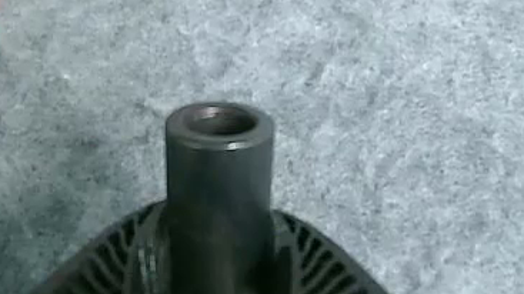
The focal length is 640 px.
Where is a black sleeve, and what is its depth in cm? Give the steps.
Pixel: (219, 189)
Edges: (169, 211), (270, 211)
Size in pixels = 270 − 169 = 101 px
Real size ≈ 1.9 cm
Depth = focal length × real size / size in pixels = 640 × 1.9 / 101 = 12.0 cm
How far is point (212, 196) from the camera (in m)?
0.112
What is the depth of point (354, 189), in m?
0.186
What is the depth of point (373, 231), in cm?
18.0
